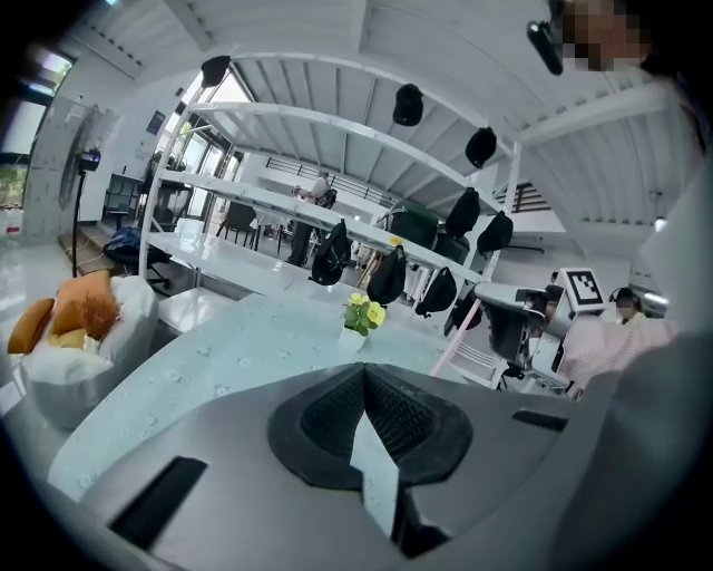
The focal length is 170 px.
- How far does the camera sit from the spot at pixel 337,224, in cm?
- 64.1cm from the camera.
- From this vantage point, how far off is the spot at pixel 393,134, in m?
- Estimated at 1.015m.
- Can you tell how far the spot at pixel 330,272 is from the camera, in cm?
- Its depth is about 66.4cm.
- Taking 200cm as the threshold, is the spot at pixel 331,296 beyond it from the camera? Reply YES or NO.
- NO
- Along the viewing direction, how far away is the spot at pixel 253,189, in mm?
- The camera is 592mm from the spot at pixel 253,189.
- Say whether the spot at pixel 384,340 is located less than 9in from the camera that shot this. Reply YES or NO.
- NO
